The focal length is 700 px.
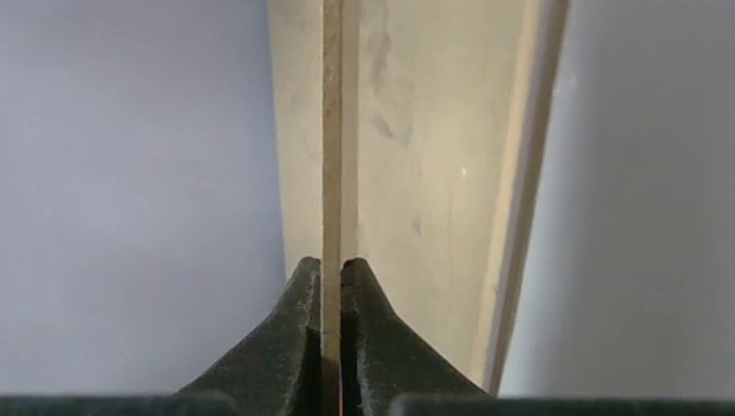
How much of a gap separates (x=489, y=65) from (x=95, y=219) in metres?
0.550

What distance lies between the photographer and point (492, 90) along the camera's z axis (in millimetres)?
459

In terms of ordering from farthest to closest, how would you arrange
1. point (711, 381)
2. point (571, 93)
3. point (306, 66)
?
1. point (306, 66)
2. point (571, 93)
3. point (711, 381)

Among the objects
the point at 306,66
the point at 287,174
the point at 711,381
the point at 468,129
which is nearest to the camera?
the point at 711,381

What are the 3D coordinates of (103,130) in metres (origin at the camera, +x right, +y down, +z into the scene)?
(-0.312, -0.091, 0.812)

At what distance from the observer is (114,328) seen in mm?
841

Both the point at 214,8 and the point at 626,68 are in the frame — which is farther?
the point at 214,8

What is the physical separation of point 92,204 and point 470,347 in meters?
0.512

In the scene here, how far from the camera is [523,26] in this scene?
42.0 cm

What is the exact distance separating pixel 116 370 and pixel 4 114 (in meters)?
0.331

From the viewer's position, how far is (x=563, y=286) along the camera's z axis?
417 mm

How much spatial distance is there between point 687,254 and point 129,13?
2.269 feet

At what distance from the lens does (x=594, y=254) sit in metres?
0.392

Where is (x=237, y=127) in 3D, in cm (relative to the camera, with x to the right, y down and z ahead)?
(-16.6, -10.2, 87.9)

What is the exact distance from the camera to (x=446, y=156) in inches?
20.39

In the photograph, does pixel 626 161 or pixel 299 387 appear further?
pixel 626 161

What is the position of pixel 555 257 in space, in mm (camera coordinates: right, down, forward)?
(111, 29, 420)

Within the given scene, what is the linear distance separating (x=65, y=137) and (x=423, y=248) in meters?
0.472

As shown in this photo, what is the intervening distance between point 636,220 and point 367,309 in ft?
0.946

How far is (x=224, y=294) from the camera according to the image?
0.894 m

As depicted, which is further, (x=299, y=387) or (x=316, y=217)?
(x=316, y=217)

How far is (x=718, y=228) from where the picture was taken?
319 millimetres

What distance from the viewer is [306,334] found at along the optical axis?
98mm
